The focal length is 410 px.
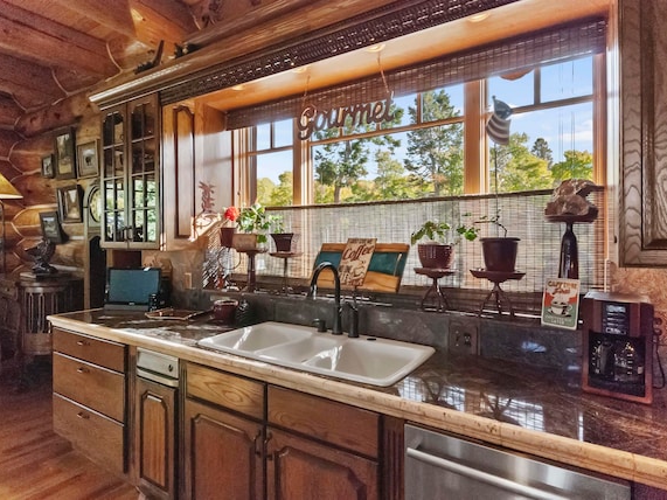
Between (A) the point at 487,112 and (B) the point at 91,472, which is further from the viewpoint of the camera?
(B) the point at 91,472

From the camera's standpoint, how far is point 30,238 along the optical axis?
453 cm

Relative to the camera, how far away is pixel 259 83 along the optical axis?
226cm

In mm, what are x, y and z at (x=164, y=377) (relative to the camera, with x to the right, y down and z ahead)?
(-775, 587, 1894)

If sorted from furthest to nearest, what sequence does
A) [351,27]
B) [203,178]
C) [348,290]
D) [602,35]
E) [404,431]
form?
1. [203,178]
2. [348,290]
3. [351,27]
4. [602,35]
5. [404,431]

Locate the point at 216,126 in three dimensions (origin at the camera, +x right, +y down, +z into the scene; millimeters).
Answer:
(-772, -818, 2726)

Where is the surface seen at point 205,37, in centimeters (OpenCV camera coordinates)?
(-76, -126, 245)

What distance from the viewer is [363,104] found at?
6.78ft

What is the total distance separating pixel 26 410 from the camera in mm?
3252

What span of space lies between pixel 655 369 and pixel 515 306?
517mm

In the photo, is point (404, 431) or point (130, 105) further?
point (130, 105)

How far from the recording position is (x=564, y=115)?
1.65 metres

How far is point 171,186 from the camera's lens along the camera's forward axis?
8.42 feet

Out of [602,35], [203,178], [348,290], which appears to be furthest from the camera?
[203,178]

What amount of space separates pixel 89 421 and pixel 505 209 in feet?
8.03

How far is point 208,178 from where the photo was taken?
8.92ft

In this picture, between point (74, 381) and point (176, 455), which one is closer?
point (176, 455)

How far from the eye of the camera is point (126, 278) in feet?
9.00

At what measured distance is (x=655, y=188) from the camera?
106 centimetres

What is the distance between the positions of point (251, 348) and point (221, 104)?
1.57 meters

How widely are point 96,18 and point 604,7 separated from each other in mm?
2756

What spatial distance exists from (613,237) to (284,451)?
1378mm

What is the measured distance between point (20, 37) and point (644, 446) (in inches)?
166
